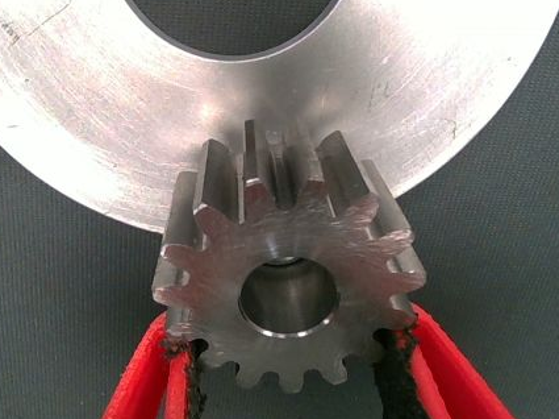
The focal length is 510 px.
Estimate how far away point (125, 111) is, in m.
0.11
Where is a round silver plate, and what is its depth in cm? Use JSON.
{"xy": [437, 21], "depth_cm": 10.3}
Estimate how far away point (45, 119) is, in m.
0.11
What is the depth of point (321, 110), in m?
0.11
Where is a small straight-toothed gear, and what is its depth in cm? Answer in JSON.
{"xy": [317, 295], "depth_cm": 8.1}
